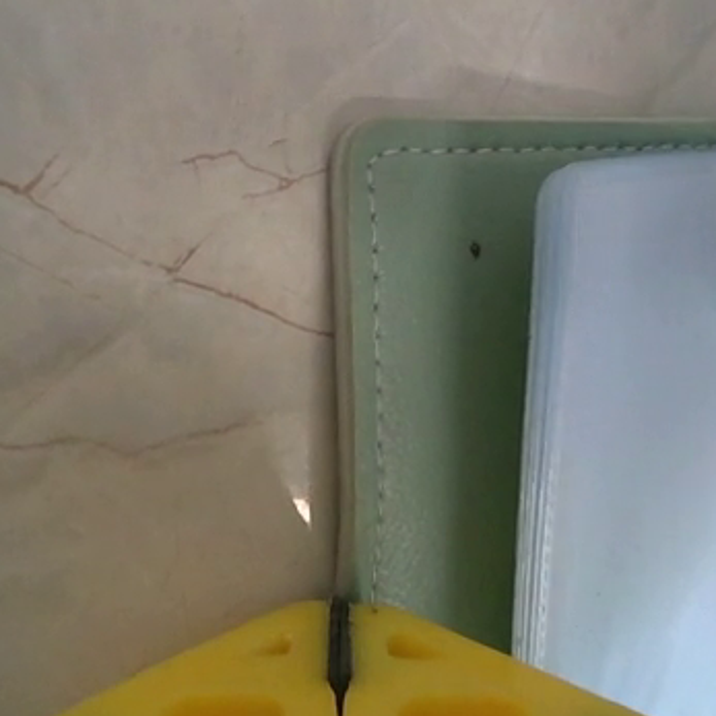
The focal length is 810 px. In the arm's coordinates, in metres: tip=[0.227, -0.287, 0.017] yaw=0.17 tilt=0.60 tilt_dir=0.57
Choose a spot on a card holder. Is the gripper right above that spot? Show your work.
Card holder: at (440, 364)
Going straight down, the gripper lands at: (333, 644)
Gap right in the image ≈ 0.013 m
Gap up in the image ≈ 0.032 m
Image right, in the arm's axes = (cos(yaw), sin(yaw)) = (cos(0.17), sin(0.17)) = (0.986, 0.169)
Image up, in the arm's axes = (-sin(yaw), cos(yaw)) = (-0.169, 0.986)
Move = gap right × image right + gap up × image up = 0.013 × (0.986, 0.169) + 0.032 × (-0.169, 0.986) = (0.007, 0.034) m
Goal = tip + move = (0.227, -0.287) + (0.007, 0.034) = (0.234, -0.253) m
Distance to move = √(0.007² + 0.034²) = 0.035 m
Lined up (within 0.02 m)? 0.035 ≥ 0.02, so no
